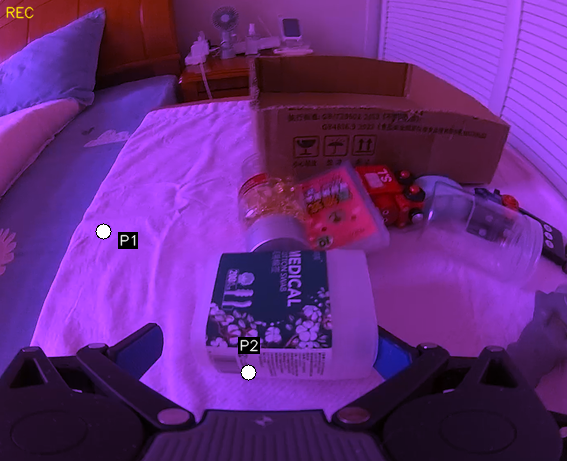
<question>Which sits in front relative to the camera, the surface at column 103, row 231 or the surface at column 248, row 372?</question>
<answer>In the comparison between the surface at column 103, row 231 and the surface at column 248, row 372, the closer to the camera is the surface at column 248, row 372.</answer>
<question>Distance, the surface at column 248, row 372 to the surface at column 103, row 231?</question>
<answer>From the surface at column 248, row 372 to the surface at column 103, row 231 it is 18.5 cm.</answer>
